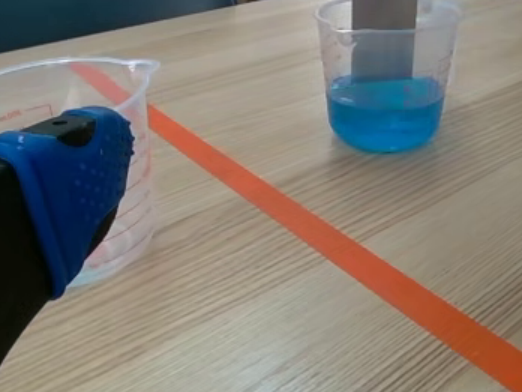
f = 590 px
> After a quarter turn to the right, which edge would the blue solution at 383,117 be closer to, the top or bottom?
bottom
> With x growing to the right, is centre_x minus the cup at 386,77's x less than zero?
yes
